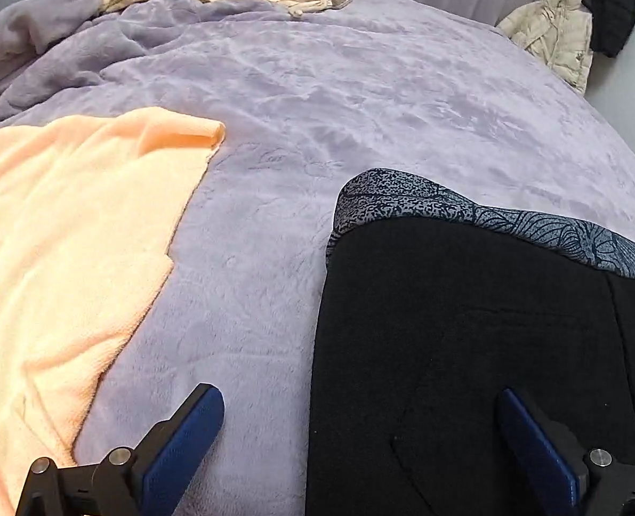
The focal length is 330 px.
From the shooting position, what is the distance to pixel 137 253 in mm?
157

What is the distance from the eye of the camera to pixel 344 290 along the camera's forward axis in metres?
0.118

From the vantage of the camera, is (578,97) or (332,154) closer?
(332,154)

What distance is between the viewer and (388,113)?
0.991 ft

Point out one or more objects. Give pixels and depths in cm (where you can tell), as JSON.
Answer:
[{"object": "peach garment", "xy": [35, 269]}, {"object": "patterned grey waistband", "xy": [515, 226], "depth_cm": 13.4}, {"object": "pants", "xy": [489, 381], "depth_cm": 9.7}, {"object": "lilac bed", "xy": [355, 104], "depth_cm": 30.0}]

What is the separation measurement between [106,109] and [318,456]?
0.346 meters

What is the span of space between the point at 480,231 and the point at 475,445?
8.9 centimetres

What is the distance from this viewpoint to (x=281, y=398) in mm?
124

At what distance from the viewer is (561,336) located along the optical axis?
4.24 inches

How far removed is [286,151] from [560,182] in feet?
1.011

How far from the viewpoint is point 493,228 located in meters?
0.134

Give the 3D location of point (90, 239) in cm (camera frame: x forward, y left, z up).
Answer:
(15.7, 13.1, 1.4)

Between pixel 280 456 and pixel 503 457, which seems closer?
pixel 503 457

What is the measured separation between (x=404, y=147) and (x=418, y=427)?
23.7cm

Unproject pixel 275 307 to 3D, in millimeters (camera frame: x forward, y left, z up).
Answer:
(148, 19, -22)

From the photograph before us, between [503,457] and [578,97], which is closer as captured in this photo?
[503,457]

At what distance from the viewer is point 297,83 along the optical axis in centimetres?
31.0

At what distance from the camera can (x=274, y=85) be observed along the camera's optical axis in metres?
0.301
